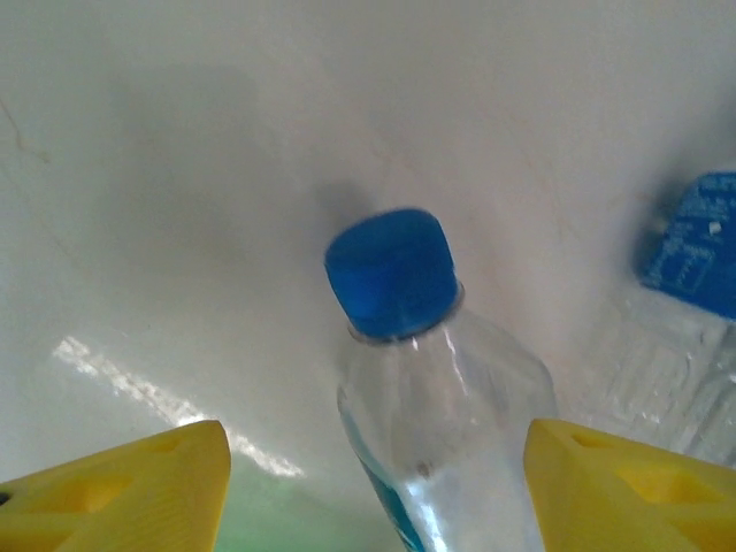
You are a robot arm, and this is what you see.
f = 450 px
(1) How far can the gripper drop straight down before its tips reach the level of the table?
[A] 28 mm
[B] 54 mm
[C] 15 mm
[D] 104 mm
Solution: [B] 54 mm
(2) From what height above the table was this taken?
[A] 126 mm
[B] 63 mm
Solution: [A] 126 mm
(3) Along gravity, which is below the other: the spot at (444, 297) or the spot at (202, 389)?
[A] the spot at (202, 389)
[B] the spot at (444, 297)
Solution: [A] the spot at (202, 389)
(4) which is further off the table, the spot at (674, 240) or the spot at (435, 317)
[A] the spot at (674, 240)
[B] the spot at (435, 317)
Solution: [B] the spot at (435, 317)
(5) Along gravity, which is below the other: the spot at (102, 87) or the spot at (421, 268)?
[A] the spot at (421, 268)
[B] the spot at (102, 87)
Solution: [B] the spot at (102, 87)
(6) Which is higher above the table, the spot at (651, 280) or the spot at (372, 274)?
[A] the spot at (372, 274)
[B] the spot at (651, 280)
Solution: [A] the spot at (372, 274)
